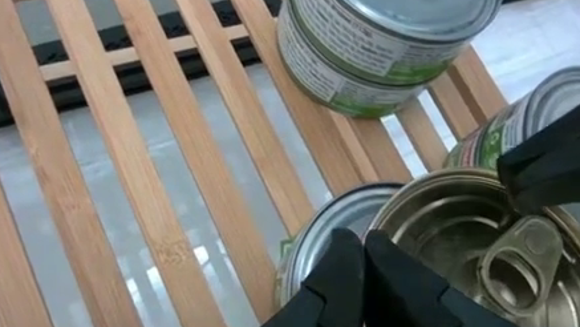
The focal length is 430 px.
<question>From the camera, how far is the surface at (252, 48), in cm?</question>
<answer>22 cm</answer>
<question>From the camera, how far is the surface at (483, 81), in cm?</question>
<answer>25 cm</answer>
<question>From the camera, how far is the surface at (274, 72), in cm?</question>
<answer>22 cm</answer>
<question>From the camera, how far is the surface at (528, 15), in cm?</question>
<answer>55 cm</answer>
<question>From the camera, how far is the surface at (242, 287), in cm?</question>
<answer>18 cm</answer>
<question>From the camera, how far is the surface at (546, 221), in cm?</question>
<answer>13 cm</answer>
